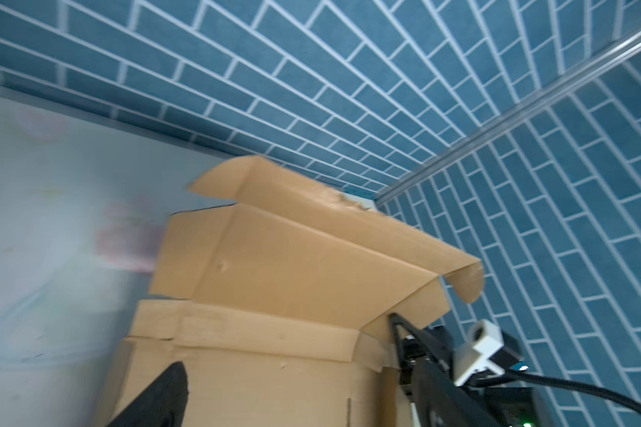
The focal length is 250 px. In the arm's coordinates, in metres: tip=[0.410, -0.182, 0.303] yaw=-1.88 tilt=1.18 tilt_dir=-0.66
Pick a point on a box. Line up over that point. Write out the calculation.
Box: at (285, 273)
Spot straight below the gripper: (124, 397)
Offset right in the picture: about 0.094 m
Offset up in the picture: about 0.104 m
Picture right, in the arm's axes = (cos(yaw), sin(yaw)) = (cos(-1.88), sin(-1.88)) = (-0.304, -0.953)
Picture up, in the arm's axes = (-sin(yaw), cos(yaw)) = (0.953, -0.304)
Move = offset right * picture right + offset up * picture up = 0.094 * (-0.304, -0.953) + 0.104 * (0.953, -0.304) = (0.071, -0.121) m
Goal = tip + move = (0.410, -0.182) + (0.071, -0.121) = (0.481, -0.303) m
Length of the move = sqrt(0.071^2 + (-0.121)^2) = 0.140 m
Lined up before moving (within 0.02 m)? 0.140 >= 0.02, so no
